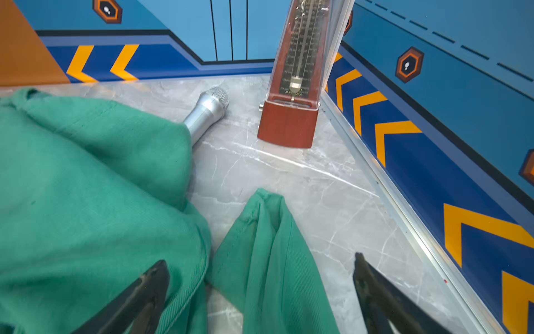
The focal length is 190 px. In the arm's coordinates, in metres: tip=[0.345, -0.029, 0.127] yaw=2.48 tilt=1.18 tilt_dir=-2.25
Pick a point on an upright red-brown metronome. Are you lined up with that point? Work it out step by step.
Upright red-brown metronome: at (288, 123)
Spot straight below the gripper: (256, 300)
Gap right in the image ≈ 0.043 m
Gap up in the image ≈ 0.207 m
Image right, in the arm's axes = (cos(yaw), sin(yaw)) = (cos(2.48), sin(2.48)) = (-0.789, 0.614)
Image up, in the arm's axes = (-sin(yaw), cos(yaw)) = (-0.614, -0.789)
Move = gap right × image right + gap up × image up = 0.043 × (-0.789, 0.614) + 0.207 × (-0.614, -0.789) = (-0.161, -0.137) m
New position = tip + move = (0.345, -0.029) + (-0.161, -0.137) = (0.184, -0.166) m
Distance to move = √((-0.161)² + (-0.137)²) = 0.211 m
Lined up (within 0.02 m)? 0.211 ≥ 0.02, so no
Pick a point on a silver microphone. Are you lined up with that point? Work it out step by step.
Silver microphone: at (206, 111)
Spot straight below the gripper: (256, 300)
Gap right in the image ≈ -0.088 m
Gap up in the image ≈ 0.235 m
Image right, in the arm's axes = (cos(yaw), sin(yaw)) = (cos(2.48), sin(2.48)) = (-0.789, 0.614)
Image up, in the arm's axes = (-sin(yaw), cos(yaw)) = (-0.614, -0.789)
Move = gap right × image right + gap up × image up = -0.088 × (-0.789, 0.614) + 0.235 × (-0.614, -0.789) = (-0.075, -0.239) m
New position = tip + move = (0.345, -0.029) + (-0.075, -0.239) = (0.270, -0.268) m
Distance to move = √((-0.075)² + (-0.239)²) = 0.250 m
Lined up (within 0.02 m)? 0.250 ≥ 0.02, so no
